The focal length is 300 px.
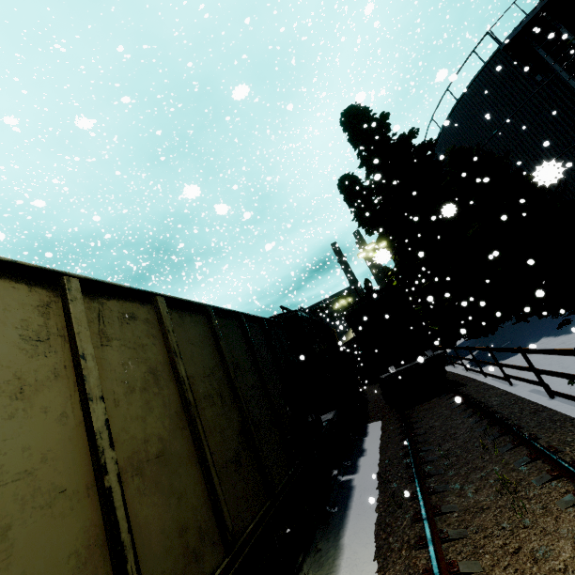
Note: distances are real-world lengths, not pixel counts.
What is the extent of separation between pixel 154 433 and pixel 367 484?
246 inches

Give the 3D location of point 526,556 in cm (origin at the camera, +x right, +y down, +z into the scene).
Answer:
(265, 298, 337)

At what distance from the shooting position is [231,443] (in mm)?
3830

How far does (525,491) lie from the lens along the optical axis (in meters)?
4.41

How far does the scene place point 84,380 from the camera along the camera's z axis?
2.36 m

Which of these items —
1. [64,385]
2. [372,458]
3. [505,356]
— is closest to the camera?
[64,385]

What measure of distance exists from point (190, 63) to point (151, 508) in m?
12.0

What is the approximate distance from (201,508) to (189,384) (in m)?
1.20

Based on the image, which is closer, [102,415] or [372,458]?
[102,415]

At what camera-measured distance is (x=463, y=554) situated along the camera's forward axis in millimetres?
3771

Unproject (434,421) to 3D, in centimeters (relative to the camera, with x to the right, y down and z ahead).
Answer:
(452, 412, 932)

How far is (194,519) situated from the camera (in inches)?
110

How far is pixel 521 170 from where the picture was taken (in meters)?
11.6

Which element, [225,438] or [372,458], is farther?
[372,458]

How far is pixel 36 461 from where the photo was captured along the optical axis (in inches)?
75.1

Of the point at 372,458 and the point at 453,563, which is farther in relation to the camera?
the point at 372,458

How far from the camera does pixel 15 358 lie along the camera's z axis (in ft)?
6.79

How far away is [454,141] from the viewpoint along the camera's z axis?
1870 centimetres

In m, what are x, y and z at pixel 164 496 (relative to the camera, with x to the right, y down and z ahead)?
(-1.06, 1.81, 2.62)

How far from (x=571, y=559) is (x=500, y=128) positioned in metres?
18.8

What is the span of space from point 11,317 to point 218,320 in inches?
120

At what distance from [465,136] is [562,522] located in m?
19.8

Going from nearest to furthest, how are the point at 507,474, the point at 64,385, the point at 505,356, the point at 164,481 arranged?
the point at 64,385
the point at 164,481
the point at 507,474
the point at 505,356
